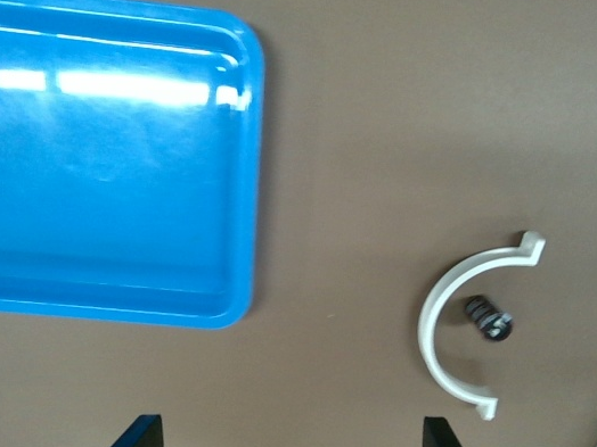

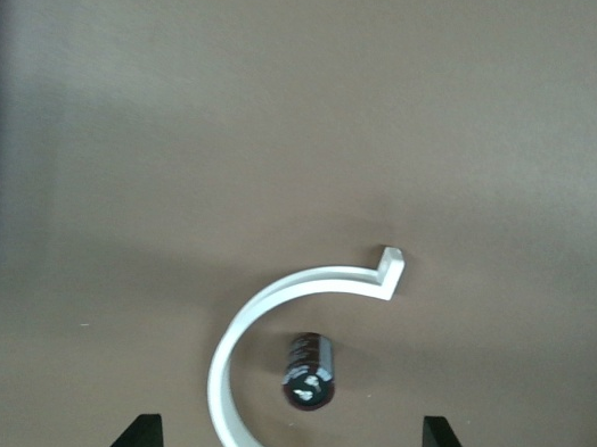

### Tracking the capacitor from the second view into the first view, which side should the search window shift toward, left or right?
Right

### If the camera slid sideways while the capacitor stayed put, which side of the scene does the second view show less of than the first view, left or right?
Left

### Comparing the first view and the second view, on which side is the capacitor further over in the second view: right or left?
Left

